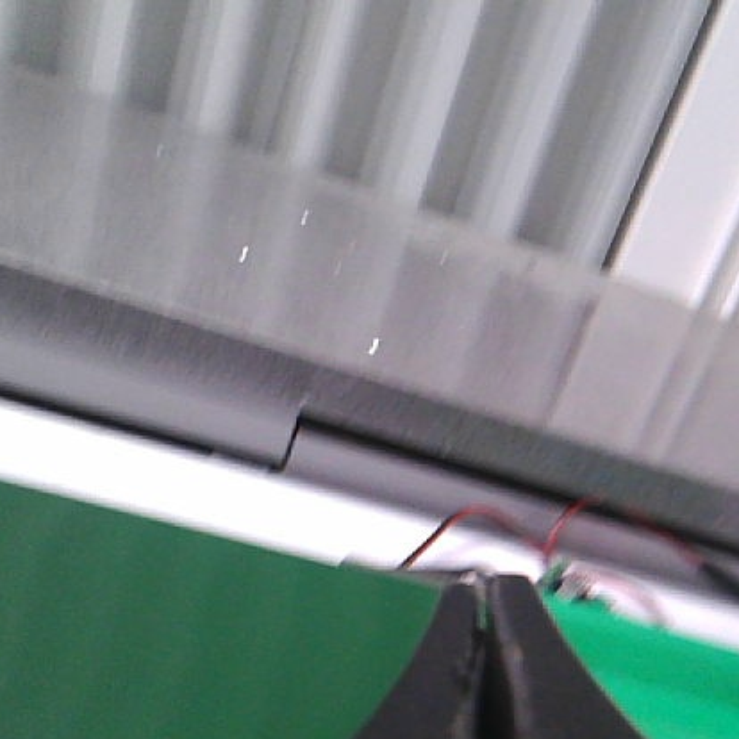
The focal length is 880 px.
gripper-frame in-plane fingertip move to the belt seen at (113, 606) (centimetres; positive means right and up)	[-14.3, -11.7]
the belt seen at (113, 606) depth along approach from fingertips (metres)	0.188
